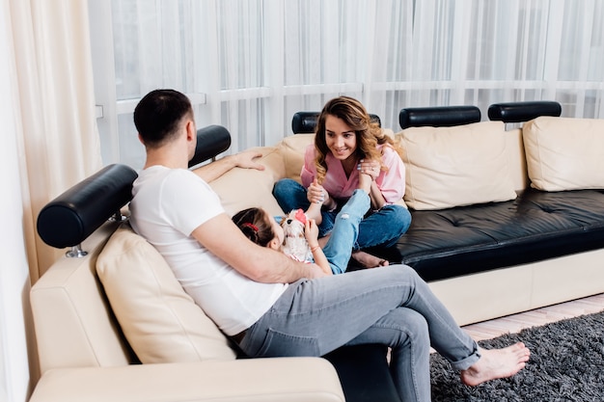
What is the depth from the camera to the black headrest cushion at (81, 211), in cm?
137.9
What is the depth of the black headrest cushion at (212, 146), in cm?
234.0
